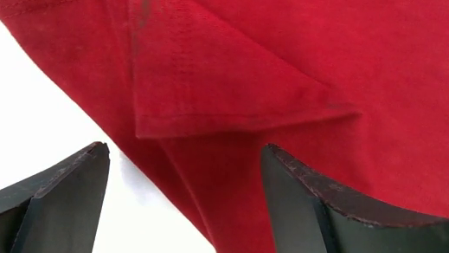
Sideways adjustment for the red cloth near (217, 30)?
right 1.4 cm
What's the along-axis gap between the gripper tips and the red cloth near (217, 30)?
around 3.9 cm
